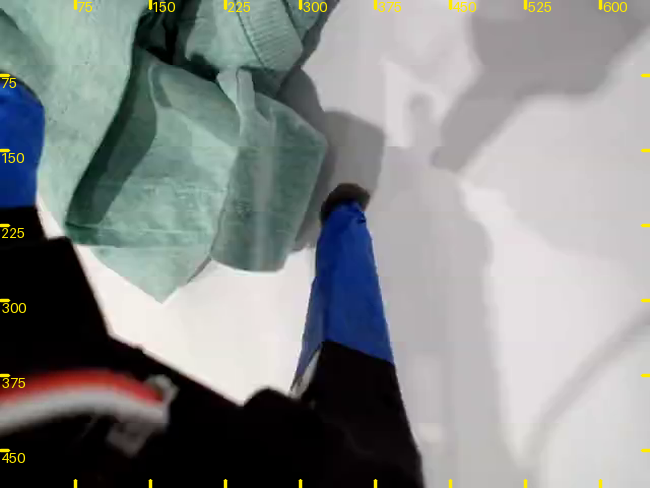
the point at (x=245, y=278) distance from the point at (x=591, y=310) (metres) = 0.18
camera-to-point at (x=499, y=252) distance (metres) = 0.23
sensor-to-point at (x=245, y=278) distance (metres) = 0.30
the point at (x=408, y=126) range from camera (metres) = 0.24
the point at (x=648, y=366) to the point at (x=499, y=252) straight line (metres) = 0.08
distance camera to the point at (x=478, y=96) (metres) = 0.23
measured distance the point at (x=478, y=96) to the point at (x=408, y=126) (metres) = 0.03
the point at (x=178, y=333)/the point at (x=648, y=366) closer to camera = point at (x=648, y=366)
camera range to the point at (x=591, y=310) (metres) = 0.22
